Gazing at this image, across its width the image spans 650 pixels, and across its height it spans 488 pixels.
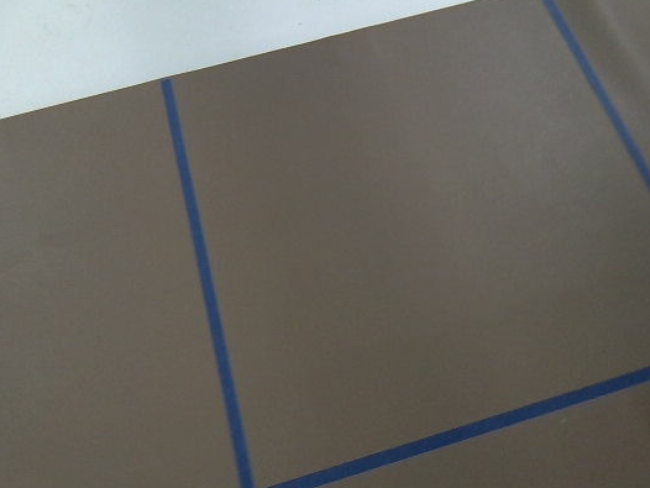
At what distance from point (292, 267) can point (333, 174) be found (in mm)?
97

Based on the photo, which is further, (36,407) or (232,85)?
(232,85)

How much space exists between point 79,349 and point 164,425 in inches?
3.81

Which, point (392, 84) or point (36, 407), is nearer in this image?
point (36, 407)

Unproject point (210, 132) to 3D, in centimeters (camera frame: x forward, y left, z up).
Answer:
(54.8, 10.8, 10.5)

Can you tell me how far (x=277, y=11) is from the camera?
0.73 meters

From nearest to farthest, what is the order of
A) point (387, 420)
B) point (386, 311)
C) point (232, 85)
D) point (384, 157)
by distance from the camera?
point (387, 420)
point (386, 311)
point (384, 157)
point (232, 85)

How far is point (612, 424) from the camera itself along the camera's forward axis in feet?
1.41

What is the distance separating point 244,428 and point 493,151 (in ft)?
1.08

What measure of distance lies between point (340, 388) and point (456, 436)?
9.5 cm

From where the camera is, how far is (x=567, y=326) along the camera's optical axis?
46.3 cm

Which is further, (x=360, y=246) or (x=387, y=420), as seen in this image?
(x=360, y=246)

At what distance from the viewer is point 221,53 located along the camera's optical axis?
0.71 m

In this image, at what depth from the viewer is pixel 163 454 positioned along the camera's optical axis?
43.0cm

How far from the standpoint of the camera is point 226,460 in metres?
0.43

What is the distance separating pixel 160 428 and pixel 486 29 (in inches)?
19.20

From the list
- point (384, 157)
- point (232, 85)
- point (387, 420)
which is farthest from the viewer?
point (232, 85)

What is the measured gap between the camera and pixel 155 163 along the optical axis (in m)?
0.54

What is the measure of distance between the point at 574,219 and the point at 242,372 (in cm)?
31.3

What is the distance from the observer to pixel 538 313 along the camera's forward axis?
468mm

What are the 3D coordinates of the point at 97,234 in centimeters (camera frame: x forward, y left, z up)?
(50.7, 20.0, 0.9)

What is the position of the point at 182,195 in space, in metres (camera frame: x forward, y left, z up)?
(0.521, 0.128, 0.043)

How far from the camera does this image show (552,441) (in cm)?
42.7
